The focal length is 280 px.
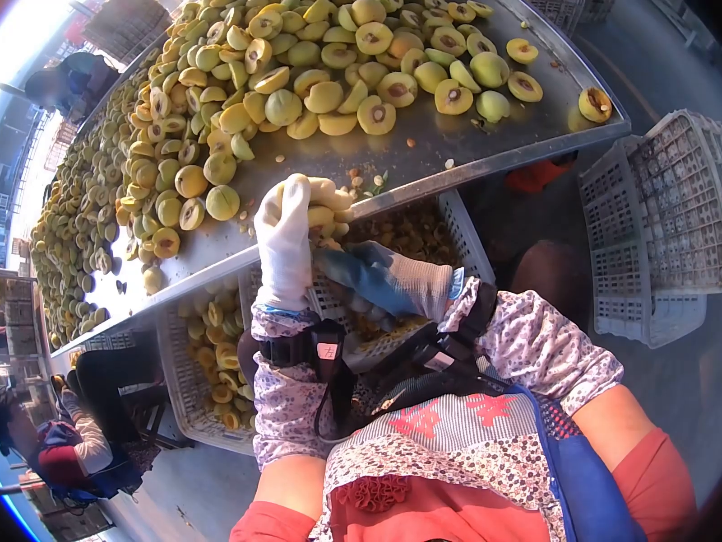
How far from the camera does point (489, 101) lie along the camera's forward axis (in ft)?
1.06

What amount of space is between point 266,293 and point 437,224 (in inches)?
18.71

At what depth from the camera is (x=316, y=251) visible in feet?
0.93

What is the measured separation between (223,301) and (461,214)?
1.857 ft

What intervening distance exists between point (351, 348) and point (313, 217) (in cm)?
41.4

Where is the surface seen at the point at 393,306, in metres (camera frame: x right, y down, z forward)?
(0.032, 0.035, 0.270)

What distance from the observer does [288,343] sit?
0.28m

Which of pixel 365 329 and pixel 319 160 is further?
pixel 365 329

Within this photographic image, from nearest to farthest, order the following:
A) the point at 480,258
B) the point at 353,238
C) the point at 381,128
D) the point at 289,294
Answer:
the point at 289,294 → the point at 381,128 → the point at 480,258 → the point at 353,238

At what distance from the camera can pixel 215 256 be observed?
43.7cm

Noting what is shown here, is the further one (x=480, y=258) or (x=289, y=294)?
(x=480, y=258)

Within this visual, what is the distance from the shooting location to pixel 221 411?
620 mm

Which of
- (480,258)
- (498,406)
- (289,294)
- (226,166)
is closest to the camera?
(498,406)

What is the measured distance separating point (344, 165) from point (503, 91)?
0.30 meters

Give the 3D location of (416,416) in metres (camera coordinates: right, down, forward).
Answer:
(0.057, 0.149, 0.254)

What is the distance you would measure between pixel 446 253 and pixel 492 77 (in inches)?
16.17

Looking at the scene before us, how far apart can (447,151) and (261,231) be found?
27.9cm

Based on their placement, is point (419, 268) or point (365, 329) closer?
point (419, 268)

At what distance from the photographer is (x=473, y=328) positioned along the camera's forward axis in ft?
0.82

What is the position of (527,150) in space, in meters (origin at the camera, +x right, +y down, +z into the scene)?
(0.218, -0.154, 0.288)

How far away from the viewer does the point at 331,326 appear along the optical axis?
0.29 meters

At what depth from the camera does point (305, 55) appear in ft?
1.16

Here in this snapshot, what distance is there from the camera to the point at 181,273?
1.501 ft
